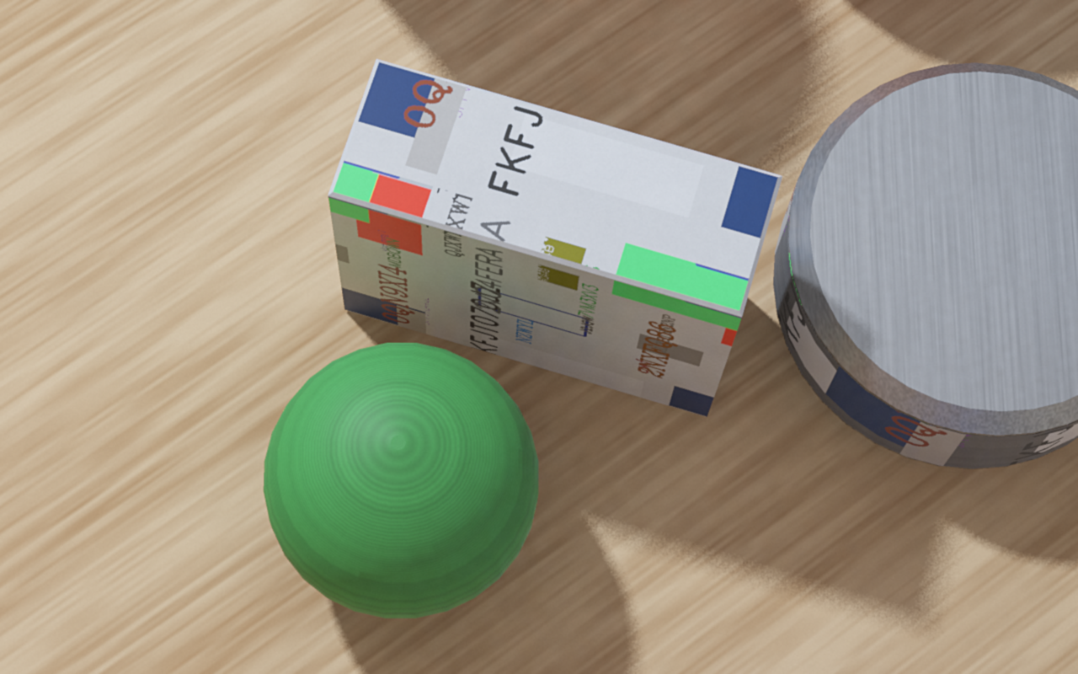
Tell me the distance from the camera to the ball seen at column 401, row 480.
45.7 cm
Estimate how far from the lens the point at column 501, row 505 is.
46.7 cm
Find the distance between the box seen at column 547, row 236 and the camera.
45.9 cm
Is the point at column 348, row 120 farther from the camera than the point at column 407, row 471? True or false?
True
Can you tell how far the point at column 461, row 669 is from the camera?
50.2 cm
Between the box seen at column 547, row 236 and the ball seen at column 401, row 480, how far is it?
5.5 cm
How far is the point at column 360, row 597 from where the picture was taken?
47.0 cm
